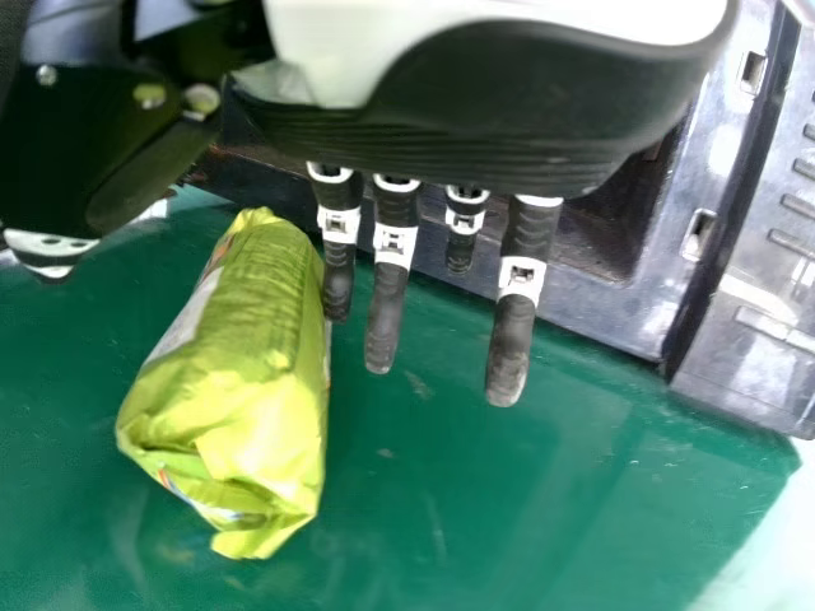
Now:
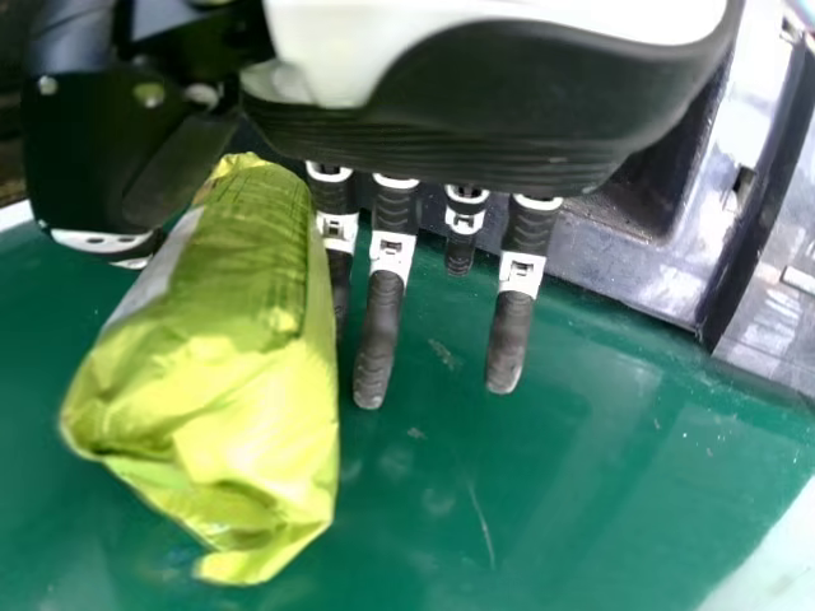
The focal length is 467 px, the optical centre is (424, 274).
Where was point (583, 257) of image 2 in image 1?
[553, 296]
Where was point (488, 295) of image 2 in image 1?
[464, 331]
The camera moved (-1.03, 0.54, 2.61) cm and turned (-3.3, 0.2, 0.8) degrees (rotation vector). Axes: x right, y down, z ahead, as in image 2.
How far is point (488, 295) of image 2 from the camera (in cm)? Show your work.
In image 1: (464, 331)
Lens distortion: small
Corrected for the turn = (464, 331) rotated by (3.3, -0.2, -0.8) degrees = (463, 303)
Shift in x = 463 - 488 = -25 px
Pixels from centre = 463 - 424 = 39 px
Depth = (focal length · move right - pixels from centre · move ahead) / shift = (467 · (-1.03) - 39 · 2.61) / (-25) = (-481.01 - 101.79) / (-25) = -582.8 / (-25) = 23.3 cm
